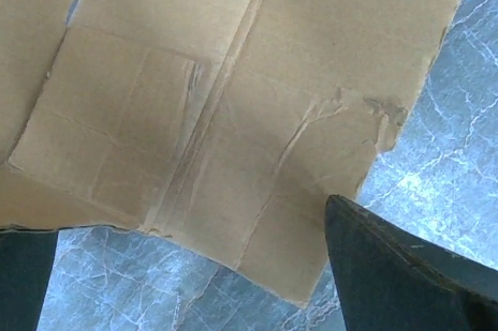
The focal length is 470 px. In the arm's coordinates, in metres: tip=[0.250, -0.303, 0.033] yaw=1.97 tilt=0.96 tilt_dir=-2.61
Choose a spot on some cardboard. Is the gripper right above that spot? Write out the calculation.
Cardboard: at (171, 110)
Where the gripper would land: (196, 205)
Offset right in the picture ≈ -0.008 m
Offset up in the picture ≈ 0.033 m
Picture right, in the arm's axes = (cos(yaw), sin(yaw)) = (cos(1.97), sin(1.97)) = (-0.389, 0.921)
Picture up, in the arm's axes = (-sin(yaw), cos(yaw)) = (-0.921, -0.389)
Move = offset right · picture right + offset up · picture up = -0.008 · (-0.389, 0.921) + 0.033 · (-0.921, -0.389) = (-0.027, -0.020) m
Goal = tip + move = (0.250, -0.303) + (-0.027, -0.020) = (0.223, -0.323) m
Distance to move = √((-0.027)² + (-0.020)²) = 0.034 m
Lined up (within 0.02 m)? 0.034 ≥ 0.02, so no
